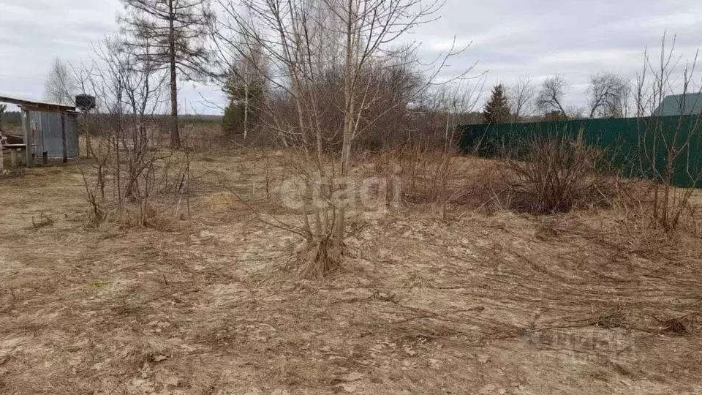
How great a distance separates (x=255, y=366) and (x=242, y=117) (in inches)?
822

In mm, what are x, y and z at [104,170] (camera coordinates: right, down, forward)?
(-4540, -493, 8796)

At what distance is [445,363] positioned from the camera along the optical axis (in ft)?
9.59

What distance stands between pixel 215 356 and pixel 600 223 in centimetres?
558

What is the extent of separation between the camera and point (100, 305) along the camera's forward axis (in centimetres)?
387

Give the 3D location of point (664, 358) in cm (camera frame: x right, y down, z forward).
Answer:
(193, 99, 301)

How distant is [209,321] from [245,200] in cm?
594

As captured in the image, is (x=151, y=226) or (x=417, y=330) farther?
(x=151, y=226)

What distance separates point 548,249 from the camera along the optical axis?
575cm

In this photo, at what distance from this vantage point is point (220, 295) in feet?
13.8

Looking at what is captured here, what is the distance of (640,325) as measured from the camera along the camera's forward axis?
3.52m

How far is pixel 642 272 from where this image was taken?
5.04 meters

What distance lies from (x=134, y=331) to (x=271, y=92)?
9.38 ft

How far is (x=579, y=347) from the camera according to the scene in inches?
125

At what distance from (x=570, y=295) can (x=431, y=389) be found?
7.36 feet

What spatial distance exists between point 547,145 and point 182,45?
18780 mm

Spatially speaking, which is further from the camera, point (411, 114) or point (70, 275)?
point (411, 114)

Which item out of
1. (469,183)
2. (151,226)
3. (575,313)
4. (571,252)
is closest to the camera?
(575,313)

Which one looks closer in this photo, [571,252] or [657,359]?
[657,359]

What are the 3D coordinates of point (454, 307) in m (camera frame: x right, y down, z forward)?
(0.84, 0.89, 3.93)

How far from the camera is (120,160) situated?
28.9ft

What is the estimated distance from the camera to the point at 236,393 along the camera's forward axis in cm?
256

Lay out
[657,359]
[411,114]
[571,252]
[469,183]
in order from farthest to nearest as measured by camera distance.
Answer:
[411,114]
[469,183]
[571,252]
[657,359]
